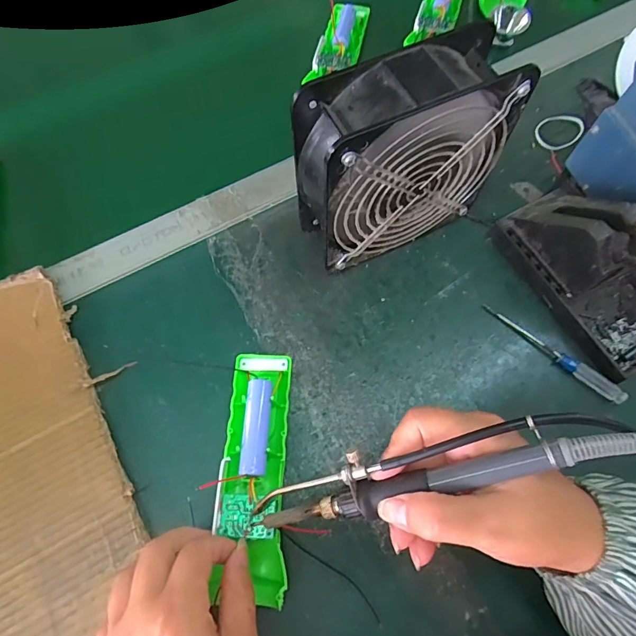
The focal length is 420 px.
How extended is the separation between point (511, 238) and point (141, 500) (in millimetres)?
358

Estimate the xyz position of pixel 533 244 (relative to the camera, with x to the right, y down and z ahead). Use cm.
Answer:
(18.1, -6.1, 35.4)

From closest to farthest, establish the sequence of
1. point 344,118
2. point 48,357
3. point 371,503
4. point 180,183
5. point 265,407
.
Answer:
point 371,503, point 344,118, point 265,407, point 48,357, point 180,183

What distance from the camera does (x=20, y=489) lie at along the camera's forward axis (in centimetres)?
29.6

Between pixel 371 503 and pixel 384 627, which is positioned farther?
pixel 384 627

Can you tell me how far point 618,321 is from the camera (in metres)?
0.344

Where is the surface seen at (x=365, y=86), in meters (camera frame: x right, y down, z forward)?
(0.029, -0.140, 0.255)

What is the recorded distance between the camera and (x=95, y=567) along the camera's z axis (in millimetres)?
275

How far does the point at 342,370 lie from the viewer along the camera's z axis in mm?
336

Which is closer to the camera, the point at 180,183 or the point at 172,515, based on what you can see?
the point at 172,515

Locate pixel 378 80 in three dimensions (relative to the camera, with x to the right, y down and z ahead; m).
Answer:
(0.036, -0.142, 0.253)

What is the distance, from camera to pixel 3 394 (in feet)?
1.051

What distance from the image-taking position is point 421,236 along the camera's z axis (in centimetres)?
38.1

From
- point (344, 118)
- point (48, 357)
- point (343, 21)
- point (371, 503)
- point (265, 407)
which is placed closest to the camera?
point (371, 503)

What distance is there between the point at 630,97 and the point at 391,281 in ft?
0.757

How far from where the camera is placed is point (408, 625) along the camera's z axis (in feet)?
0.891

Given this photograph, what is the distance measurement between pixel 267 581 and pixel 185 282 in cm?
23.8

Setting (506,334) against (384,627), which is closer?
(384,627)

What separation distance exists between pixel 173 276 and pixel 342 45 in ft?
1.002

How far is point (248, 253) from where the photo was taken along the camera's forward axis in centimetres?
37.7

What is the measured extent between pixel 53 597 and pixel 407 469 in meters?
0.242

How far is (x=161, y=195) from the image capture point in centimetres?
59.1

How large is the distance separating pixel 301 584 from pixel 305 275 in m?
0.229
